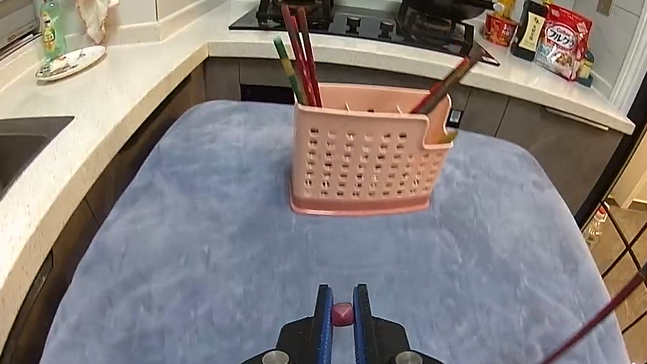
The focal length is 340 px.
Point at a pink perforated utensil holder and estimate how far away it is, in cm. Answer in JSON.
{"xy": [364, 157], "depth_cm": 36.7}
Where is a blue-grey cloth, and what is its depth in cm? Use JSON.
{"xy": [202, 259], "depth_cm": 34.1}
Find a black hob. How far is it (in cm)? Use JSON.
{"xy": [403, 26], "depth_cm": 92.6}
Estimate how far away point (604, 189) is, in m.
1.02
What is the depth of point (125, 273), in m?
0.31
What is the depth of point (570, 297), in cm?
36.4
